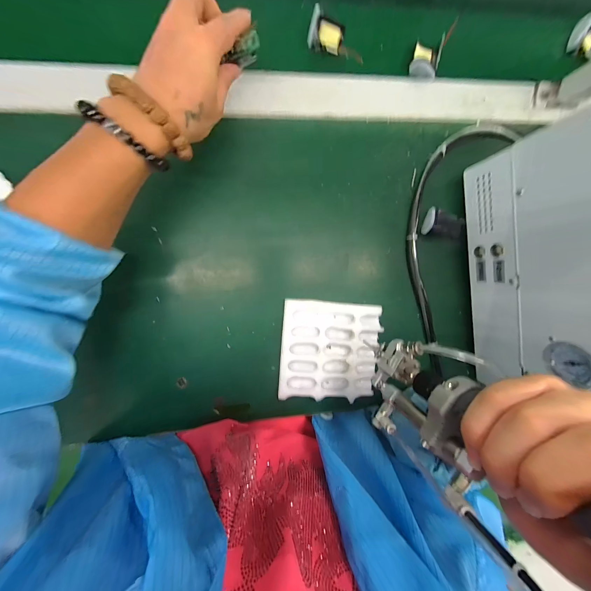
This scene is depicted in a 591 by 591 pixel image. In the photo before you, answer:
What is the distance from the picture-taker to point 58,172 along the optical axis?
19.1 centimetres

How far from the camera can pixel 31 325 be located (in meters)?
0.183

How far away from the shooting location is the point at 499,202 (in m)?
0.297

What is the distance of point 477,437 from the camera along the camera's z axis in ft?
0.454

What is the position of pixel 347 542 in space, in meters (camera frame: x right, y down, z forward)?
(0.043, 0.203, 0.207)

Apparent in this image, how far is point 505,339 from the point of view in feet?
1.028

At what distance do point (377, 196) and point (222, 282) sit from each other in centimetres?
23.9

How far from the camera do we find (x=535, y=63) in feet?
1.305

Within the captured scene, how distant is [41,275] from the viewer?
0.186 metres

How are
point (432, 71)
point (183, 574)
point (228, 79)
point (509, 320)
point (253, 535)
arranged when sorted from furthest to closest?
point (432, 71) > point (509, 320) > point (228, 79) > point (253, 535) > point (183, 574)

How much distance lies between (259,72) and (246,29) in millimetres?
73

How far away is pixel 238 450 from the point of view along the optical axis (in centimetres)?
26.4

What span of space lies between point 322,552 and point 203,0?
0.479 meters

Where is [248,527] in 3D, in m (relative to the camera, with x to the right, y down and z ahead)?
(-0.041, 0.201, 0.218)

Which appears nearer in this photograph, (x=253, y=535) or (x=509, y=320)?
(x=253, y=535)

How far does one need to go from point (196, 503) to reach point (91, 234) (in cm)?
23.8

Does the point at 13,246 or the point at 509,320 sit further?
the point at 509,320

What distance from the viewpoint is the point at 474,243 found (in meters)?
0.340

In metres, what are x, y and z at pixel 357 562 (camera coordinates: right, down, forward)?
(0.047, 0.203, 0.191)

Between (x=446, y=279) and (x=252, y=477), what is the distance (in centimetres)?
36.2

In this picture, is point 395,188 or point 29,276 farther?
point 395,188

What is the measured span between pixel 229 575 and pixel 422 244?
0.406 m

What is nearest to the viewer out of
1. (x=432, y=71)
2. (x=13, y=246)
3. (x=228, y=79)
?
(x=13, y=246)
